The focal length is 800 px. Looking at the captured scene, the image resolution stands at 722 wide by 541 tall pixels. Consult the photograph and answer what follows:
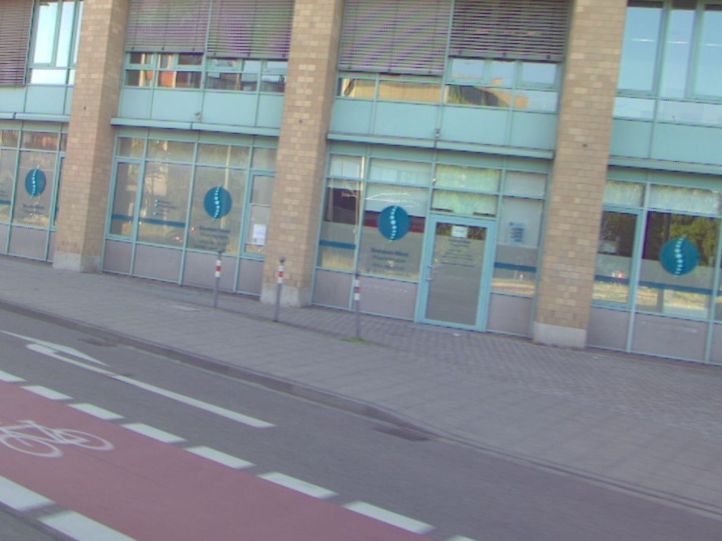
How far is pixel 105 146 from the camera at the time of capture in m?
18.4

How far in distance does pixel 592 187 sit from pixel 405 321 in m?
4.41

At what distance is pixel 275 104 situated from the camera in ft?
57.8

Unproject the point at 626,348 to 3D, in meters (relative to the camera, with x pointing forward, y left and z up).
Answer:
(16.53, -5.05, -1.44)

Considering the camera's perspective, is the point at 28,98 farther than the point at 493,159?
Yes

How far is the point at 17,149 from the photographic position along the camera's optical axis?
1984 centimetres

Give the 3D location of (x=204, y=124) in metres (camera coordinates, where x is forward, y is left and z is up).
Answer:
(17.98, 3.59, 3.23)

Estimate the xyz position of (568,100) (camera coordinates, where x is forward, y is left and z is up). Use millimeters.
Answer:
(15817, -3850, 3112)

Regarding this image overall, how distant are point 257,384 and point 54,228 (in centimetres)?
1204

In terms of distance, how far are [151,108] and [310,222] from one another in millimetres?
5096

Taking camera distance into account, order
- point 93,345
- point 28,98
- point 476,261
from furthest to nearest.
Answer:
point 28,98, point 476,261, point 93,345

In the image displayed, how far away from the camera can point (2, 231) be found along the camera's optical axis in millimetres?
20051

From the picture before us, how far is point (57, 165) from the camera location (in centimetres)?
1931

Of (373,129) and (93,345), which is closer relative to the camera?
(93,345)

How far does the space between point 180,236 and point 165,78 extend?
17.0ft

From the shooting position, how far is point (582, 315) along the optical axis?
15.9 metres

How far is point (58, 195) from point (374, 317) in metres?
8.66

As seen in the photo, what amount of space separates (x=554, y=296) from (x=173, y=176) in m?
8.75

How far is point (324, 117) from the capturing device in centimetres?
1670

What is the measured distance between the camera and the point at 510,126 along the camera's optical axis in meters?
16.7

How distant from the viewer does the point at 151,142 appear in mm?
18848

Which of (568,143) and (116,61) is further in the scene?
(116,61)

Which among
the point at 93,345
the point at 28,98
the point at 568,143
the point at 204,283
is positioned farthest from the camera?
the point at 28,98
